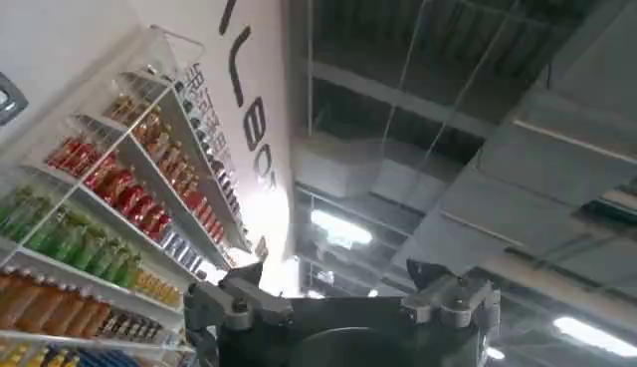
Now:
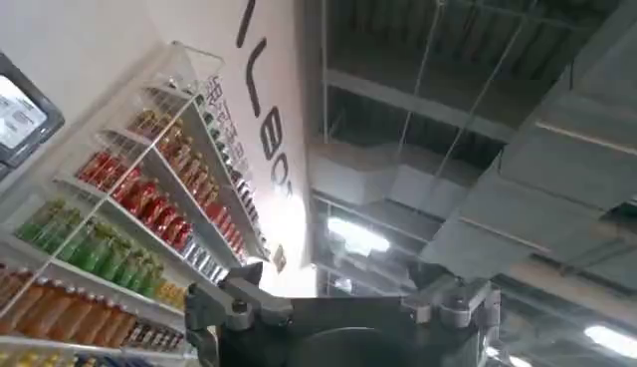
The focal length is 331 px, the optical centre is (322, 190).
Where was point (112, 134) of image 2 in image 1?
[86, 119]
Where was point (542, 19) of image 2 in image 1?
[524, 19]
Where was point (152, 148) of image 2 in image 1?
[128, 134]
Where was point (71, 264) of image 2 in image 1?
[40, 253]
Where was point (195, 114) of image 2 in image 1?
[174, 101]
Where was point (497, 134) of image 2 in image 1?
[477, 130]
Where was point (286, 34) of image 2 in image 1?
[270, 23]
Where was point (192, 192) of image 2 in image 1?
[171, 182]
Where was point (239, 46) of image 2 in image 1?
[222, 34]
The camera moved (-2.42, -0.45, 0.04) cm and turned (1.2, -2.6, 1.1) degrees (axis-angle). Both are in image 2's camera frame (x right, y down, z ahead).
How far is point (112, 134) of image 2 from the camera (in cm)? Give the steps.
Same point in image 1: (86, 119)
Lens distortion: small
Corrected for the turn = (86, 119) rotated by (-1.2, 2.6, -1.1) degrees = (108, 132)
Shift in x = 108 - 112 = -4 px, too small to triangulate
Estimated depth ≈ 158.8 cm
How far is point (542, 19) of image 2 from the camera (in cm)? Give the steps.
Same point in image 1: (524, 19)
Lens distortion: small
Corrected for the turn = (524, 19) rotated by (-1.2, 2.6, -1.1) degrees = (539, 19)
Shift in x = 539 - 542 = -3 px, too small to triangulate
Estimated depth ≈ 268.9 cm
